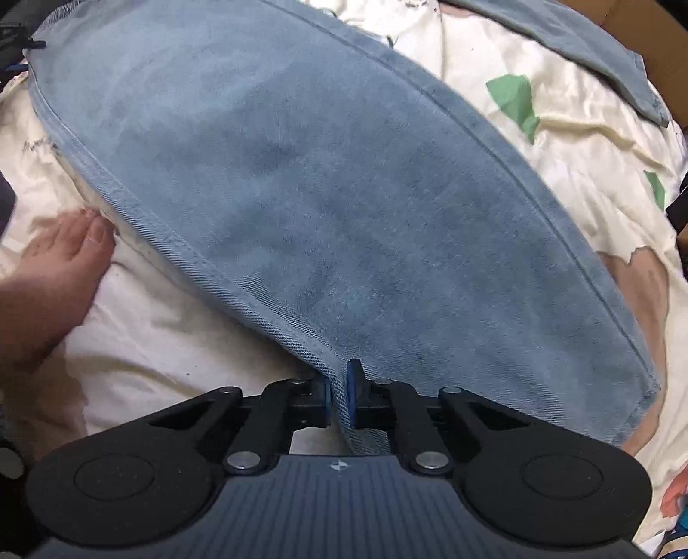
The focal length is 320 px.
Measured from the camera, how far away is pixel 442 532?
0.122ft

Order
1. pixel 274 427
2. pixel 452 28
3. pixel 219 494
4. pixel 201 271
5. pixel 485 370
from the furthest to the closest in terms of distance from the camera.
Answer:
1. pixel 452 28
2. pixel 485 370
3. pixel 201 271
4. pixel 274 427
5. pixel 219 494

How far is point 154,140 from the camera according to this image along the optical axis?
0.620 feet

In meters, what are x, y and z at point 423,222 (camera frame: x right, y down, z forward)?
(0.049, -0.037, 0.176)

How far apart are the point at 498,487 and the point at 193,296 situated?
0.182 metres

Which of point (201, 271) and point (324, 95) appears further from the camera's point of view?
point (324, 95)

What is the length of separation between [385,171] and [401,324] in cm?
9.0

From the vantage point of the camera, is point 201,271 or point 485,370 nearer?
point 201,271

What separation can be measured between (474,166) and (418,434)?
0.172m

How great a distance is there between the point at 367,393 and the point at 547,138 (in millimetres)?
260

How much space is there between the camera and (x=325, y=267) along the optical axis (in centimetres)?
17.5

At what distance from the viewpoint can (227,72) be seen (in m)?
0.198

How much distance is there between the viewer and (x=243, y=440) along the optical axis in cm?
6.2

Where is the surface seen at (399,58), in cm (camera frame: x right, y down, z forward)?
(4.7, -17.5, 19.5)

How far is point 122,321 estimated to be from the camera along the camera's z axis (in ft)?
0.578

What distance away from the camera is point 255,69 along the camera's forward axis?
19.7cm

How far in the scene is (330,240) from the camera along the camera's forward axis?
0.581ft

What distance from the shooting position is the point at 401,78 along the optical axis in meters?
0.192

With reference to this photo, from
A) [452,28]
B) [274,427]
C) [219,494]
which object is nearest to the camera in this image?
[219,494]

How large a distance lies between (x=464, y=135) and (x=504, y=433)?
0.186 m

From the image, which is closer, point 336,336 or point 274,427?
point 274,427

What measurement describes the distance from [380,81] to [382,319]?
16.5 cm

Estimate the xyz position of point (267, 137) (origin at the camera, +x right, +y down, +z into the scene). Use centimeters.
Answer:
(-4.6, -9.6, 18.6)
